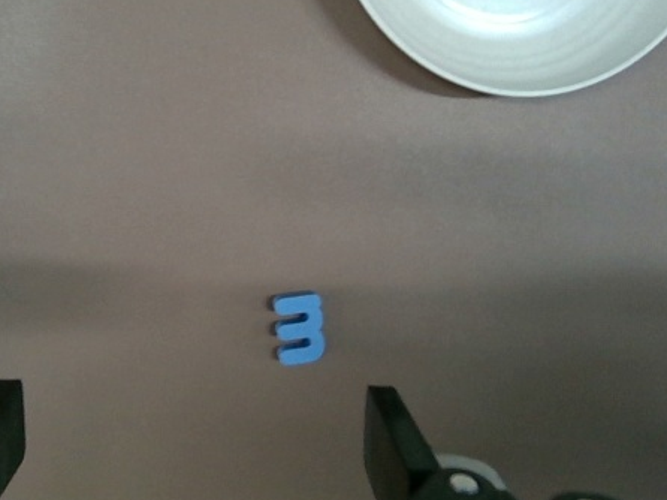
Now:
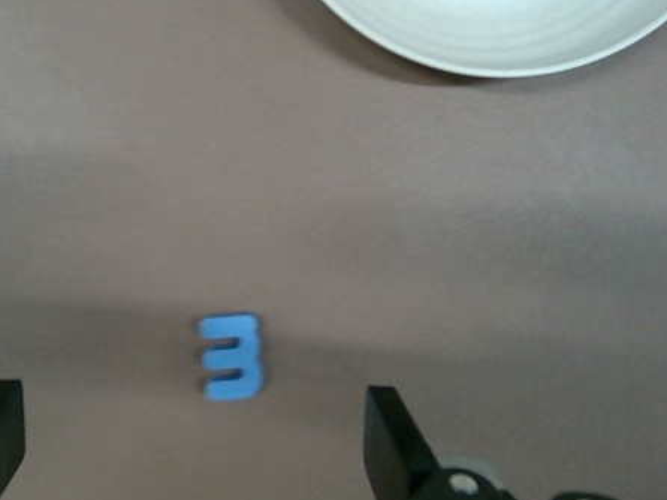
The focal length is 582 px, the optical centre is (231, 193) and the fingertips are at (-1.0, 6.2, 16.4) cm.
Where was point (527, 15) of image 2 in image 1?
[539, 38]
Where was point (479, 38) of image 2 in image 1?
[500, 58]
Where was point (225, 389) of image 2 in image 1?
[294, 356]
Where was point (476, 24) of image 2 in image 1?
[498, 48]
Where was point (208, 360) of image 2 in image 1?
[278, 332]
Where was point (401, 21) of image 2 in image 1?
[437, 44]
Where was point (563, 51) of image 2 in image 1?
[567, 73]
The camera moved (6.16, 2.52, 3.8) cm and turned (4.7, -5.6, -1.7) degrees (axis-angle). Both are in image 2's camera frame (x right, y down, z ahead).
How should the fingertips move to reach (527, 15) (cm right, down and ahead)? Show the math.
Same point in image 1: (539, 38)
Lens distortion: small
Without the rotation = (539, 38) rotated by (-4.7, 5.6, 1.7) degrees = (614, 91)
Shift in x = 614 - 527 = 87 px
Pixels from centre = 614 - 231 = 383 px
Depth = (focal length * move right - pixels from centre * move ahead) / shift = (582 * 6.16 - 383 * 3.8) / 87 = (3585.12 - 1455.4) / 87 = 2129.72 / 87 = 24.5 cm
Right of the camera: about 12.6 cm
Down from the camera: about -7.6 cm
Offset = (right, down, depth) - fingertips = (12.6, -7.6, 24.5) - (-1.0, 6.2, 16.4) = (13.6, -13.8, 8.1) cm
Between the fingers? no
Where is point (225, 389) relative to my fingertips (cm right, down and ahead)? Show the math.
Same point in image 1: (294, 356)
Lens distortion: small
Without the rotation = (294, 356) rotated by (-4.7, 5.6, 1.7) degrees = (349, 415)
Shift in x = 349 - 225 = 124 px
Pixels from centre = 349 - 231 = 118 px
Depth = (focal length * move right - pixels from centre * move ahead) / shift = (582 * 6.16 - 118 * 3.8) / 124 = (3585.12 - 448.4) / 124 = 3136.72 / 124 = 25.3 cm
Right of the camera = (x - centre x) * depth / focal length = (225 - 231) * 25.3 / 582 = -0.3 cm
Down from the camera = (y - centre y) * depth / focal length = (389 - 193) * 25.3 / 582 = 8.5 cm
Offset = (right, down, depth) - fingertips = (-0.3, 8.5, 25.3) - (-1.0, 6.2, 16.4) = (0.7, 2.3, 8.9) cm
Between the fingers? no
